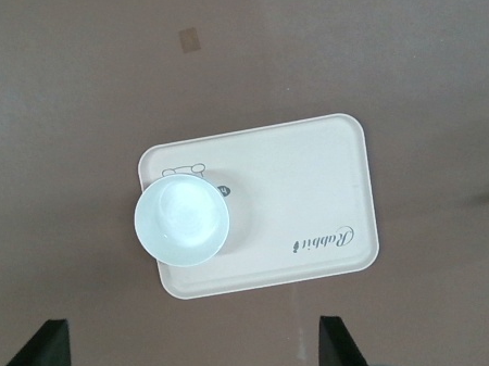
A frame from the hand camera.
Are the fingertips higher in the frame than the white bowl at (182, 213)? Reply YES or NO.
NO.
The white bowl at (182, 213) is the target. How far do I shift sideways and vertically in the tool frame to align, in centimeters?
Move 4.5cm left and 3.6cm down.
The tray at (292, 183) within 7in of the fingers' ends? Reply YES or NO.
NO.
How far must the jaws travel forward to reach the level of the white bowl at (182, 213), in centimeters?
40.2cm in the pointing direction.
